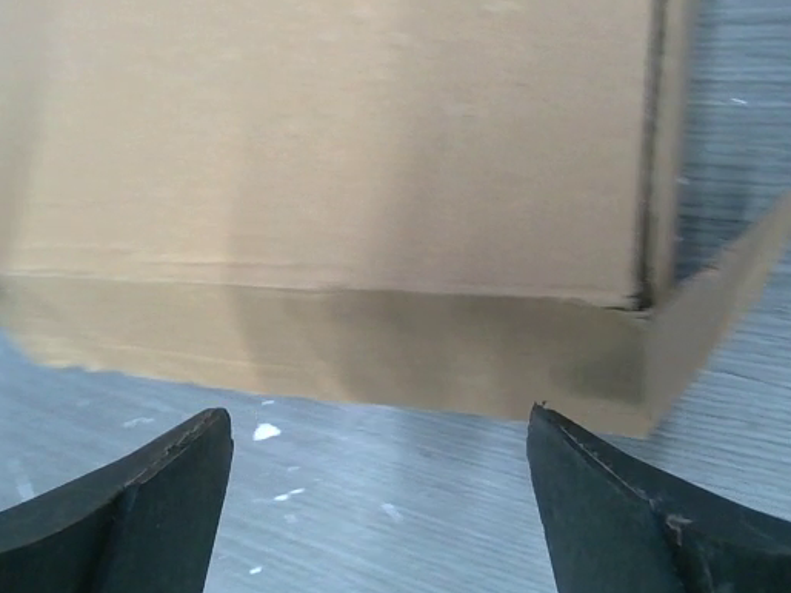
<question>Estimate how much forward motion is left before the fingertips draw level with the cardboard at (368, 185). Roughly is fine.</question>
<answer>0.05 meters along the approach axis.</answer>
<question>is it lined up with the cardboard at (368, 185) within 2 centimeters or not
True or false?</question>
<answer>False</answer>
